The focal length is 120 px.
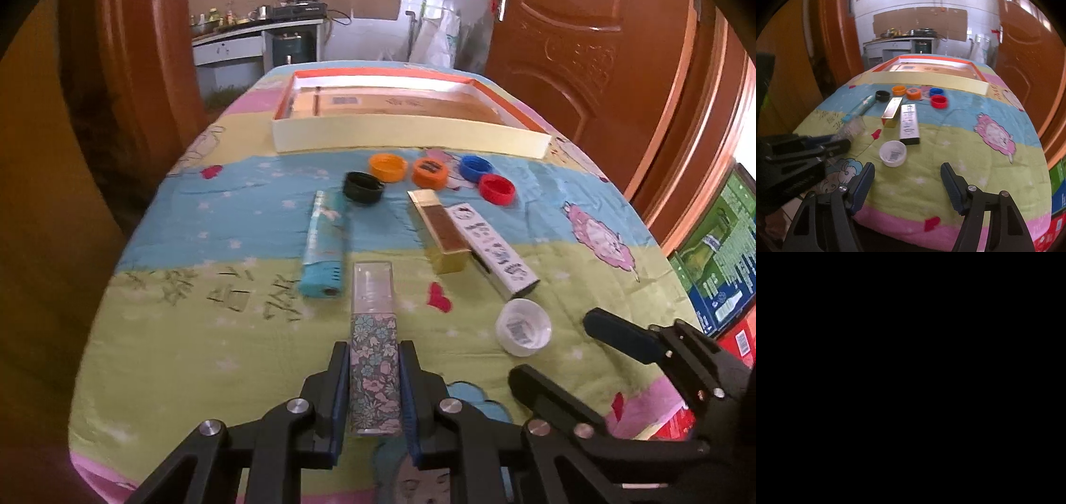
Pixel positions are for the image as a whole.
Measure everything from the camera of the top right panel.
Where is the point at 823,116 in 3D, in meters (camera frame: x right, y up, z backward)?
(-0.191, 0.024, -0.211)

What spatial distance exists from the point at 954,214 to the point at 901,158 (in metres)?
0.081

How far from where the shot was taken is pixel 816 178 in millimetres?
58

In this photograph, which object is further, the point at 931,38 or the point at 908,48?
the point at 908,48

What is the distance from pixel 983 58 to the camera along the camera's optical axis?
1100 millimetres

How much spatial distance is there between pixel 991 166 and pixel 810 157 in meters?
0.194

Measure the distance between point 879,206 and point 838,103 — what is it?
24.1 cm

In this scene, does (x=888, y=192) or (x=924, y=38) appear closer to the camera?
(x=888, y=192)

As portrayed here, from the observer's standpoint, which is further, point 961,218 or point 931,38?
point 931,38

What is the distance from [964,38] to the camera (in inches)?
59.40

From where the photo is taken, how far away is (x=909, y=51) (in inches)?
69.72

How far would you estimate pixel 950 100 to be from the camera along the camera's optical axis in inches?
8.71

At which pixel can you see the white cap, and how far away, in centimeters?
(893, 153), 13.9 centimeters

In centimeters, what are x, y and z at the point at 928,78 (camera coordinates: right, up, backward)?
(4.0, 11.1, -26.3)

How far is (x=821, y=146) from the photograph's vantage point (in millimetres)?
96

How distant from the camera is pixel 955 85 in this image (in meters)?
0.256

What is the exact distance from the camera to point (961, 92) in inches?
9.65

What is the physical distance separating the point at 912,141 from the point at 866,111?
0.115m
